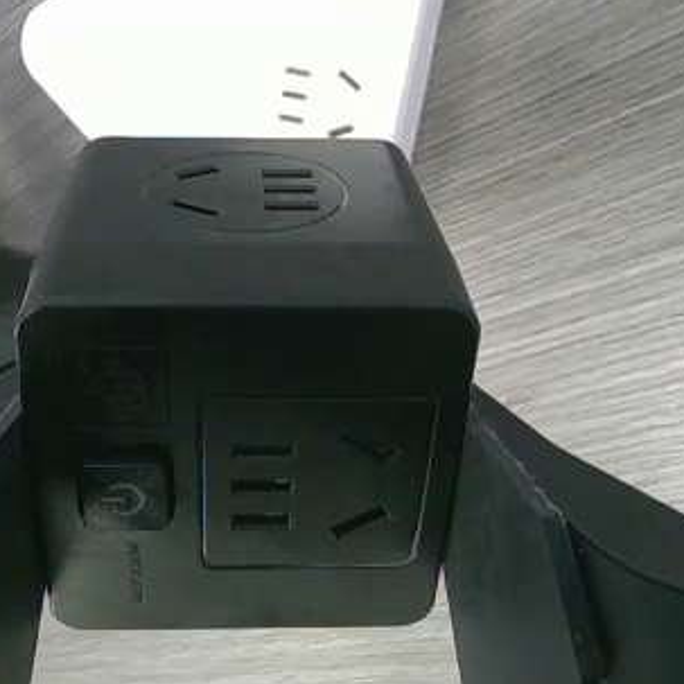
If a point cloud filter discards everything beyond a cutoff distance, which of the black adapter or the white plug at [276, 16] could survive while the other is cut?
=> the black adapter
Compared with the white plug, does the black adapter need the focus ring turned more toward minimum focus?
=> yes
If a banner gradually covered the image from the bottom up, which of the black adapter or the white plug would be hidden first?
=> the black adapter
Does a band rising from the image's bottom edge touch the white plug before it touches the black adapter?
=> no
